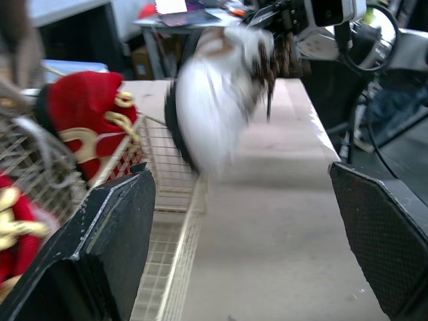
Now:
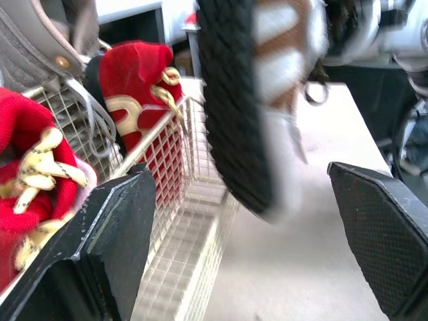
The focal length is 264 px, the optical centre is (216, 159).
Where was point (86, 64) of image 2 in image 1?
[33, 96]
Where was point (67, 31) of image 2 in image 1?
[9, 64]
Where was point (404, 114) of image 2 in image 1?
[354, 100]
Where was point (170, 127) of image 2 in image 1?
[130, 150]
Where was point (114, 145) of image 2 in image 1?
[74, 172]
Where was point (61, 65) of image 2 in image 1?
[6, 105]
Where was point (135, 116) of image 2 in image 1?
[92, 145]
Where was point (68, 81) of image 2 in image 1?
[16, 119]
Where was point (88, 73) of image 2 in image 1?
[36, 106]
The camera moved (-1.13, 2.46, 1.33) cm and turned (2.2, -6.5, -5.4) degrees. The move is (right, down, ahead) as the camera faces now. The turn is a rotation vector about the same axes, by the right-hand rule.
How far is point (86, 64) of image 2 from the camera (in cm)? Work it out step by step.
Match in image 1: (33, 96)
Lens distortion: small
Without the rotation = (33, 96) rotated by (-2.2, 6.5, 5.4) degrees = (81, 96)
Disparity in y = 96 − 64 = 32 px
Pixels from centre = 96 − 159 = -63 px
Depth = (focal length × move down − pixels from centre × move ahead) / disparity = (264 × 2.46 − (-63) × 1.33) / 32 = (649.44 − (-83.79)) / 32 = 733.23 / 32 = 22.9 cm
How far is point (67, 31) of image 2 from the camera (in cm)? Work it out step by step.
Match in image 1: (9, 64)
Lens distortion: small
Without the rotation = (9, 64) rotated by (-2.2, 6.5, 5.4) degrees = (64, 66)
Disparity in y = 66 − 31 = 35 px
Pixels from centre = 66 − 159 = -93 px
Depth = (focal length × move down − pixels from centre × move ahead) / disparity = (264 × 2.46 − (-93) × 1.33) / 35 = (649.44 − (-123.69)) / 35 = 773.13 / 35 = 22.1 cm
